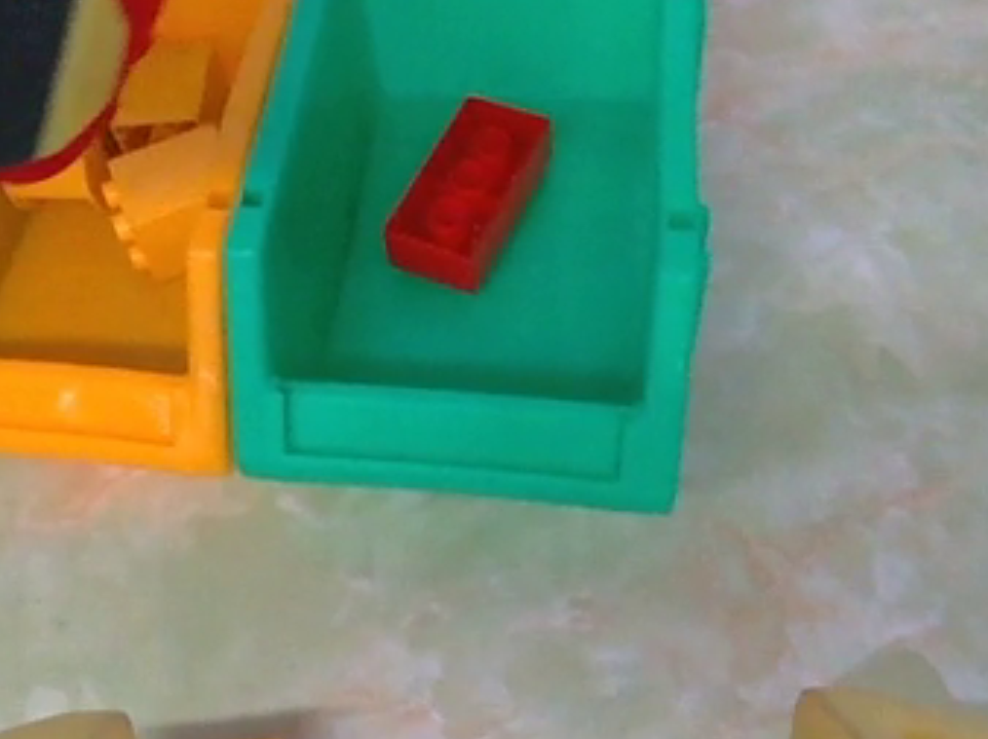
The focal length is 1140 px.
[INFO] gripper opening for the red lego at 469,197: 36 millimeters.
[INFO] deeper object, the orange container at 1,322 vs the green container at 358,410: The orange container.
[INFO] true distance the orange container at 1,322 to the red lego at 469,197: 165 millimeters.
